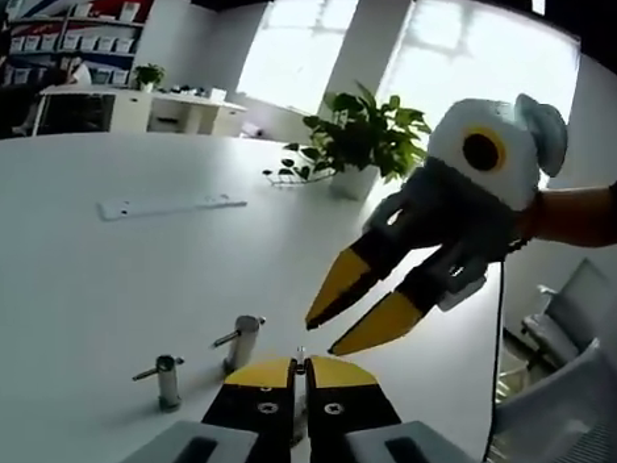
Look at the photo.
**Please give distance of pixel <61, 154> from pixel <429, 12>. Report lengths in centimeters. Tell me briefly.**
Pixel <61, 154> and pixel <429, 12> sit about 324.4 cm from each other.

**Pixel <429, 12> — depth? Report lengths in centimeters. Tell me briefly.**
Pixel <429, 12> has a depth from the camera of 203.9 cm.

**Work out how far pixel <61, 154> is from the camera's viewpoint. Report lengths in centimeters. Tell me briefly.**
Pixel <61, 154> sits 47.3 cm from the camera.

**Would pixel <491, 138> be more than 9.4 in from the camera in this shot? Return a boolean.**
false

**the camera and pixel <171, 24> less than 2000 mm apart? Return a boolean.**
false

